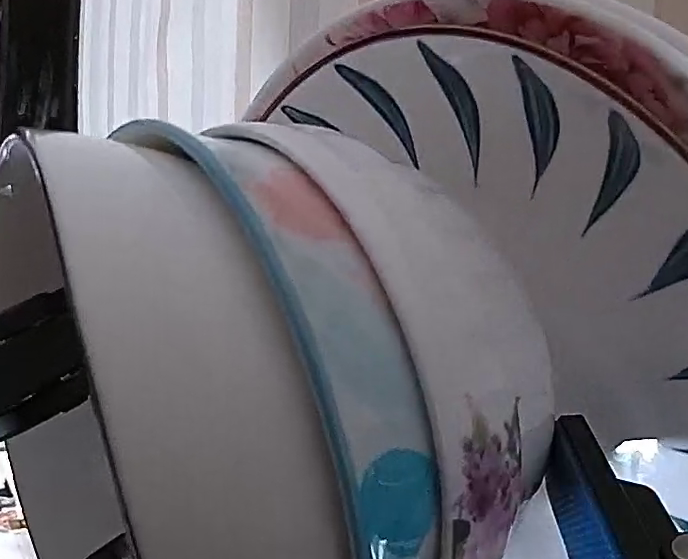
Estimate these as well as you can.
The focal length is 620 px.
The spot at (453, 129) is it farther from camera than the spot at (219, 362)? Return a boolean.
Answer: true
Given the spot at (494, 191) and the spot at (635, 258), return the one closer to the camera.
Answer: the spot at (635, 258)
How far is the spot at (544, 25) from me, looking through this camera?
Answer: about 0.100m
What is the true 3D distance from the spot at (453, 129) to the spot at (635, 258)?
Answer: about 0.047m
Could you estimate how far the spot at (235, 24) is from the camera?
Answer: about 0.232m
